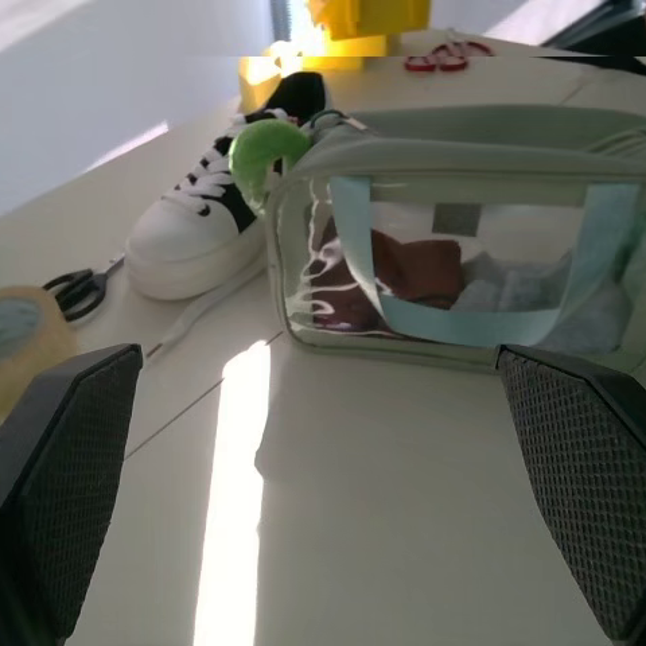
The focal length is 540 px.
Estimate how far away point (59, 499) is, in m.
0.067
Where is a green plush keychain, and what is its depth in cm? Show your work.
Position in the image: (272, 140)
Endpoints: (240, 190), (287, 121)
Apparent span = sqrt((287 - 240)**2 + (190 - 121)**2) = 83 px
Real span ~ 5.1 cm
Depth = focal length * real span / apparent span = 540 * 5.1 / 83 = 33.2 cm
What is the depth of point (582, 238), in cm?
28.8
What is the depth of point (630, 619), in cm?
6.5
